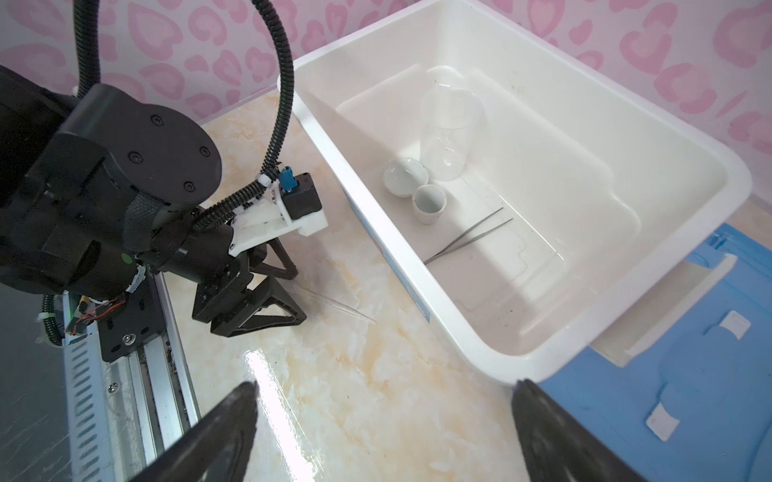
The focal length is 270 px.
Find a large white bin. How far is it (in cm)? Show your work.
Location: (615, 186)
Opposite edges: (382, 20), (637, 299)
Apparent size = sqrt((637 - 382)^2 + (299 - 20)^2) = 378 px
True size: about 32.4 cm
Distance = focal length * true size / apparent size = 270 * 32.4 / 378 = 23.1 cm
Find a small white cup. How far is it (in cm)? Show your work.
Location: (430, 199)
Opposite edges: (429, 184), (429, 224)
Apparent size = 224 - 184 = 40 px
True size: about 5.0 cm
Distance = focal length * true size / apparent size = 270 * 5.0 / 40 = 33.8 cm
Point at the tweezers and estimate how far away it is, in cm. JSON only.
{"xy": [446, 250], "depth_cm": 35.6}
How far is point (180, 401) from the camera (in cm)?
30.6
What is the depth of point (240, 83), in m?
0.578
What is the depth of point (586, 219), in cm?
29.0
